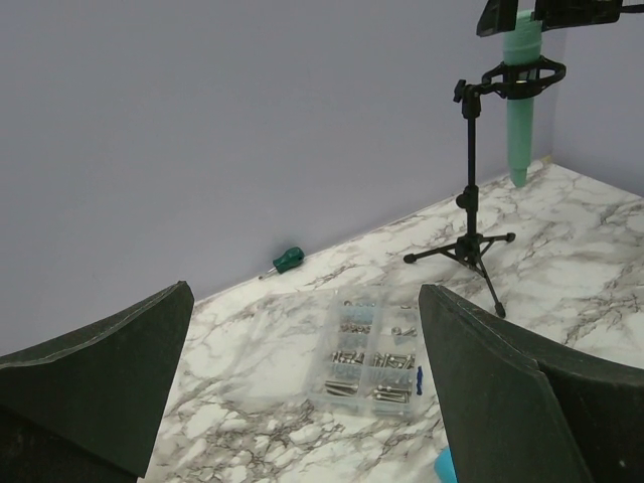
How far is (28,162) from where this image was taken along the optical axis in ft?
1.77

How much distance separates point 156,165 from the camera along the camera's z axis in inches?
23.77

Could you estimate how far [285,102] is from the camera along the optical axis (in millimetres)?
632

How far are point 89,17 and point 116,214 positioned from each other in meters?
0.27

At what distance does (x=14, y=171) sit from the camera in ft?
1.76

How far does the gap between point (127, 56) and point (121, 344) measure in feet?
1.81

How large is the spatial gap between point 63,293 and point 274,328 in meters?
0.35

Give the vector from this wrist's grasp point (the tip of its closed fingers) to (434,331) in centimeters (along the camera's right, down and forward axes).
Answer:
(4.3, 1.0, -1.8)

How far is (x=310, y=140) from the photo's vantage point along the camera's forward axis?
2.225ft

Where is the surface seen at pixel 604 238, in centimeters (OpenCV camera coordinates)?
(46.7, -1.2, 65.1)

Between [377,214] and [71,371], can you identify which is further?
[377,214]

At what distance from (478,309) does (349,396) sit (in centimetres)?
43.0

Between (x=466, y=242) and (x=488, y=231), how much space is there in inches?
5.35

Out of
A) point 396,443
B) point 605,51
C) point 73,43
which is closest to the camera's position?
point 396,443

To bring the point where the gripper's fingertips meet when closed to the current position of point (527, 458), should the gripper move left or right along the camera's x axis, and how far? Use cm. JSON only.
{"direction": "right", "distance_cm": 4.5}

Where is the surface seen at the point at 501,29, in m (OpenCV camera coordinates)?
(0.186, -0.228, 0.410)

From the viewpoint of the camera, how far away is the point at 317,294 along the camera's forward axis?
27.09 inches

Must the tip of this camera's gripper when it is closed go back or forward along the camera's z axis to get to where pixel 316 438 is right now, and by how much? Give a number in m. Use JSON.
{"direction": "forward", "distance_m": 0.329}

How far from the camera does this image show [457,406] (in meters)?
0.11

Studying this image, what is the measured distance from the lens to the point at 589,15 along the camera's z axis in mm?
390

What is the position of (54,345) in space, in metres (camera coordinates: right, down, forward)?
(-0.062, 0.023, 0.090)

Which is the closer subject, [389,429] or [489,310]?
[389,429]

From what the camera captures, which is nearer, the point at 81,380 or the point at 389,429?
the point at 81,380

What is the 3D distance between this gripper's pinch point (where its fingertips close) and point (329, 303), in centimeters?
51.9

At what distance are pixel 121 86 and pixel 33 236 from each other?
264mm

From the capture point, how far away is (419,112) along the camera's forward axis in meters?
0.73

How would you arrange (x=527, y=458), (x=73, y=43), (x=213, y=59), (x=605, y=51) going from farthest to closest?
1. (x=605, y=51)
2. (x=213, y=59)
3. (x=73, y=43)
4. (x=527, y=458)
